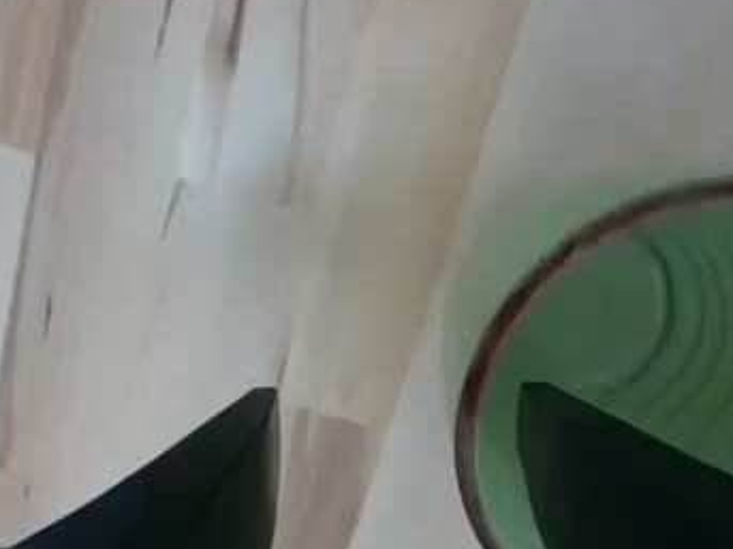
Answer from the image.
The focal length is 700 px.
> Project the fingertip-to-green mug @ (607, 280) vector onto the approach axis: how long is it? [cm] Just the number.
9.3
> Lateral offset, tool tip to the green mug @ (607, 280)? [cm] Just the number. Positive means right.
6.9
